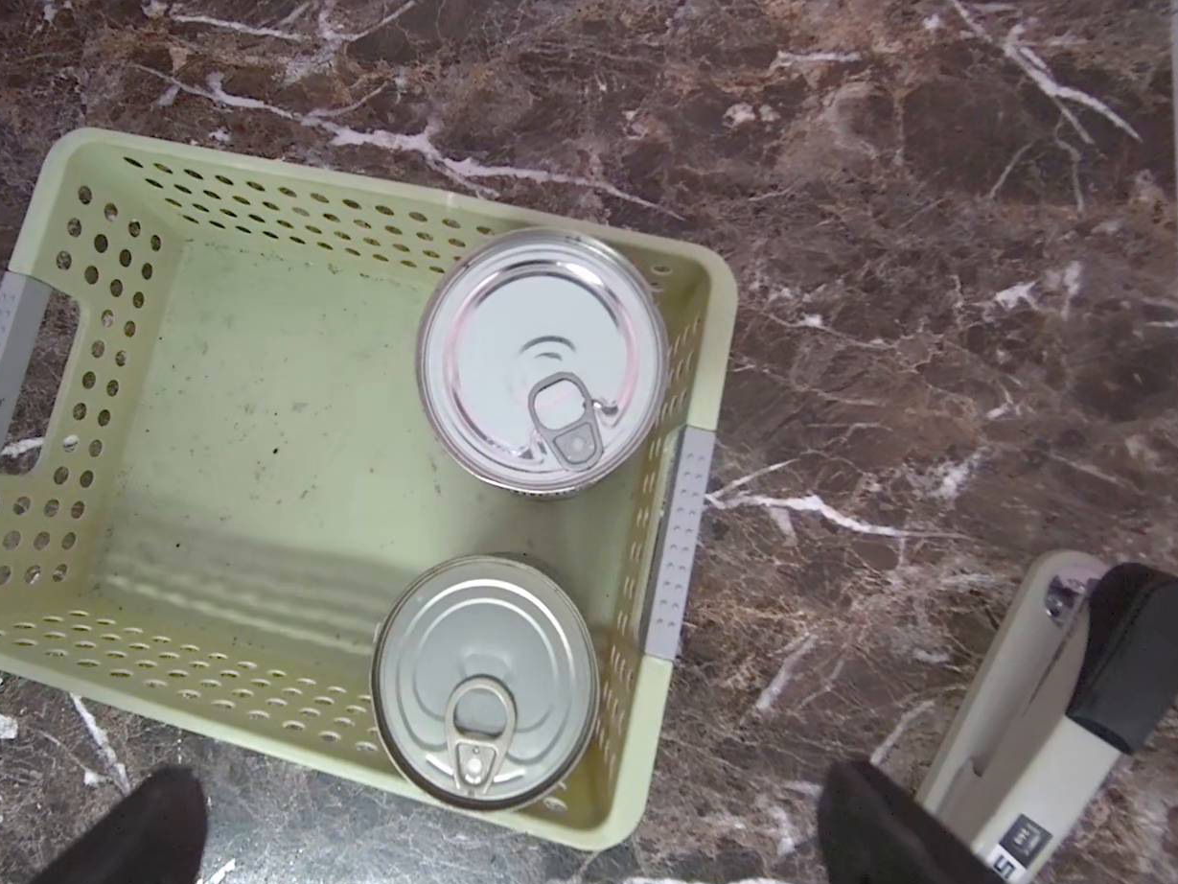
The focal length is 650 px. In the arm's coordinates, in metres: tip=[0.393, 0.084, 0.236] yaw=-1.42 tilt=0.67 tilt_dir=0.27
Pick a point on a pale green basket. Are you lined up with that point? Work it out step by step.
Pale green basket: at (266, 418)
Spot straight below the gripper: (538, 682)
Error right in the image ~ -0.148 m
Error up in the image ~ 0.106 m
Image right, in the arm's axes = (cos(yaw), sin(yaw)) = (cos(-1.42), sin(-1.42)) = (0.150, -0.989)
Image up, in the arm's axes = (-sin(yaw), cos(yaw)) = (0.989, 0.150)
Move = error right * image right + error up * image up = -0.148 * (0.150, -0.989) + 0.106 * (0.989, 0.150) = (0.083, 0.162) m
Target = tip + move = (0.393, 0.084) + (0.083, 0.162) = (0.476, 0.246) m
Distance to move = sqrt(0.083**2 + 0.162**2) = 0.182 m
Lined up (within 0.02 m)? 0.182 >= 0.02, so no
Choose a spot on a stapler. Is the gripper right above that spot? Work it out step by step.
Stapler: at (1054, 727)
Spot straight below the gripper: (538, 682)
Error right in the image ~ 0.196 m
Error up in the image ~ -0.020 m
Image right, in the arm's axes = (cos(yaw), sin(yaw)) = (cos(-1.42), sin(-1.42)) = (0.150, -0.989)
Image up, in the arm's axes = (-sin(yaw), cos(yaw)) = (0.989, 0.150)
Move = error right * image right + error up * image up = 0.196 * (0.150, -0.989) + (-0.020) * (0.989, 0.150) = (0.010, -0.197) m
Target = tip + move = (0.393, 0.084) + (0.010, -0.197) = (0.403, -0.113) m
Distance to move = sqrt(0.010**2 + (-0.197)**2) = 0.197 m
Lined up (within 0.02 m)? 0.197 >= 0.02, so no
